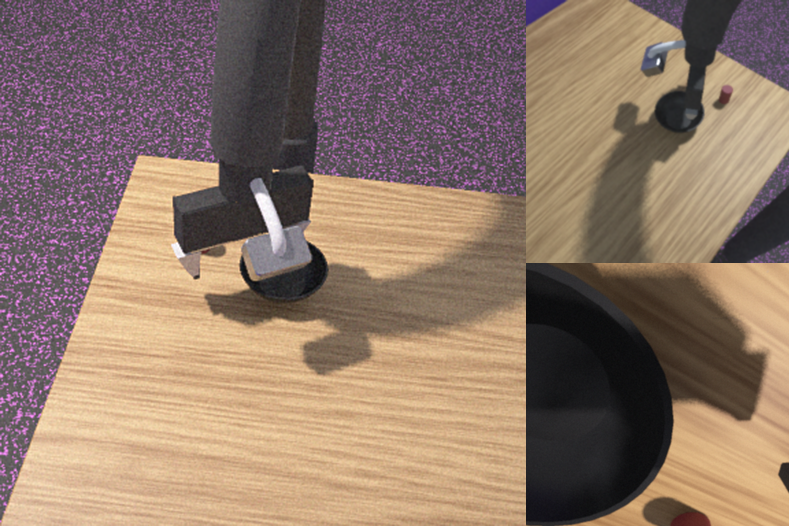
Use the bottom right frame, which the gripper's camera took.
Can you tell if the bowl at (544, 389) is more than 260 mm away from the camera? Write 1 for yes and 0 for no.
0
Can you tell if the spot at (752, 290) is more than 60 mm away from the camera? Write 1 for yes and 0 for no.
1
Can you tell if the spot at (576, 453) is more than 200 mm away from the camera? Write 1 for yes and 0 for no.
0
